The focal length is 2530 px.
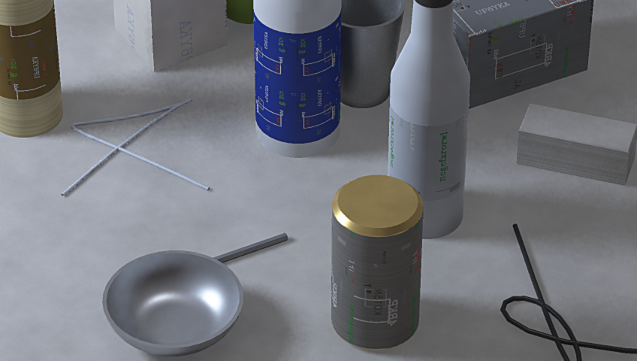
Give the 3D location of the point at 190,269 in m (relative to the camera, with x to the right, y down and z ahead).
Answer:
(-0.097, 0.068, 1.920)

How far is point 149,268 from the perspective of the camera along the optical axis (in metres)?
1.917

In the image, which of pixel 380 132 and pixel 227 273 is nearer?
pixel 227 273

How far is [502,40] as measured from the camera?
2063 mm

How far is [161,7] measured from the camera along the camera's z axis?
209.1 cm

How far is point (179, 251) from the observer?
75.50 inches

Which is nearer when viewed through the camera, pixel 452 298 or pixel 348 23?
pixel 452 298

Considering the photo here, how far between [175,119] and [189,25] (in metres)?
0.088

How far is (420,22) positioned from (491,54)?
22.0 centimetres

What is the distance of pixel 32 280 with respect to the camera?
76.30 inches

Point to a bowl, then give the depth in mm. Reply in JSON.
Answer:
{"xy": [173, 302], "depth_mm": 1914}

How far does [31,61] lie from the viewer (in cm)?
201.7

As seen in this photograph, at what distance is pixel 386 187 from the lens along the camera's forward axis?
1835 mm

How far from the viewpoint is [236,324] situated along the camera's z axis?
190.2cm

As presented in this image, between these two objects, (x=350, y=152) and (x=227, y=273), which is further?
(x=350, y=152)

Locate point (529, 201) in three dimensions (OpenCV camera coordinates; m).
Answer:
(0.167, 0.016, 2.008)

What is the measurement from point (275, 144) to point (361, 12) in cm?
14.0

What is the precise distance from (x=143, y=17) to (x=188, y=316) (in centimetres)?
31.8
